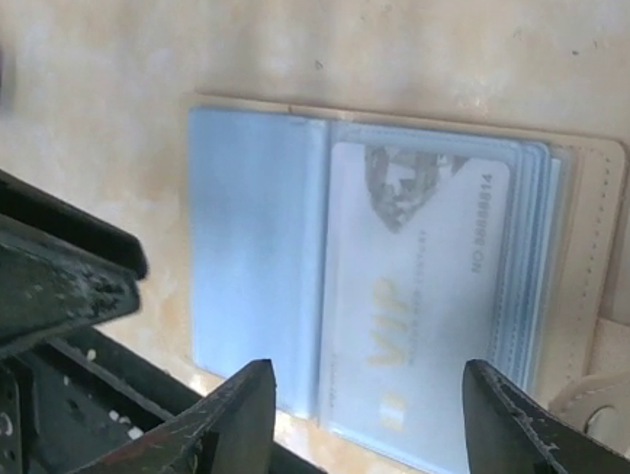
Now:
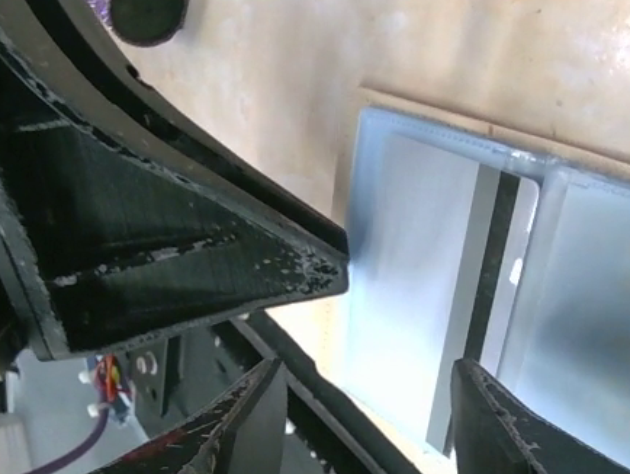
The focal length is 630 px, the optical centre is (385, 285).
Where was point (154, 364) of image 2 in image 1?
[9, 424]
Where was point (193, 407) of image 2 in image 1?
[54, 460]
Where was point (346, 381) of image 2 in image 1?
[176, 369]
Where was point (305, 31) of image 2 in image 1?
[97, 81]
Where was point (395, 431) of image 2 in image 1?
hidden
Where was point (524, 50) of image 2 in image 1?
[247, 55]
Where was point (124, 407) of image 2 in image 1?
out of view
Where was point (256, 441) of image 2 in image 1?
on the gripper
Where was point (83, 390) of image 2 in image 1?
out of view
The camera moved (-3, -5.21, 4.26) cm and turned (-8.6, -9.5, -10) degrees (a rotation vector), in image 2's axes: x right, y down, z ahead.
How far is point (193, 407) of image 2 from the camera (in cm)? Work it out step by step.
Match in image 1: (54, 460)
Lens distortion: small
With the camera's turn undone = (54, 460) rotated by (8.6, 9.5, 10) degrees = (168, 308)
Shift in y = 308 - 407 = -99 px
Pixels from centre = 308 - 285 = 23 px
Depth = (focal length * move down - pixels from centre * move ahead) / shift = (630 * (-5.21) - 23 * 4.26) / (-99) = (-3282.3 - 97.98) / (-99) = -3380.28 / (-99) = 34.1 cm
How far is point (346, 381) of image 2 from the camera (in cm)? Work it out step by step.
Match in image 1: (176, 369)
Lens distortion: small
With the camera's turn undone = (176, 369) rotated by (8.6, 9.5, 10) degrees = (285, 246)
Shift in y = 246 - 381 = -135 px
Pixels from centre = 246 - 285 = -39 px
Depth = (focal length * move down - pixels from centre * move ahead) / shift = (630 * (-5.21) - (-39) * 4.26) / (-135) = (-3282.3 - (-166.14)) / (-135) = -3116.16 / (-135) = 23.1 cm
